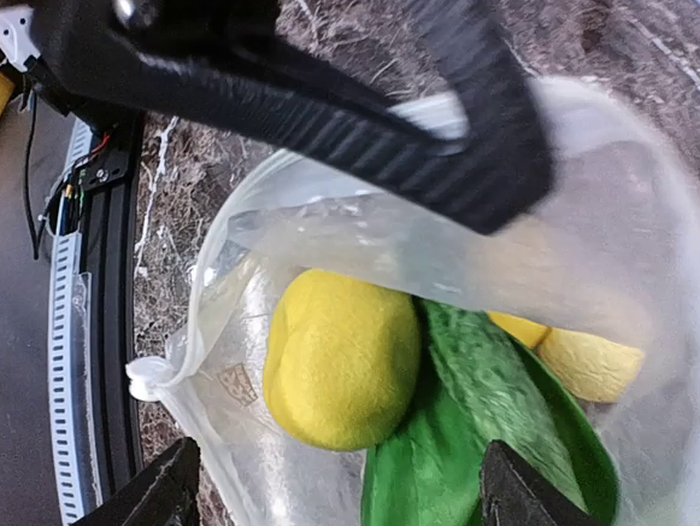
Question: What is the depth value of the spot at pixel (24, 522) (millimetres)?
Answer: 298

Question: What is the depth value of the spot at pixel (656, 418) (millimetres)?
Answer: 233

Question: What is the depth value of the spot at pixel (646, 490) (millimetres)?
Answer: 218

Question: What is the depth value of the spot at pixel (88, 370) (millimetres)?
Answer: 333

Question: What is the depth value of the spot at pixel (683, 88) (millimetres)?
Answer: 297

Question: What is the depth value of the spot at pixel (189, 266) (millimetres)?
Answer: 344

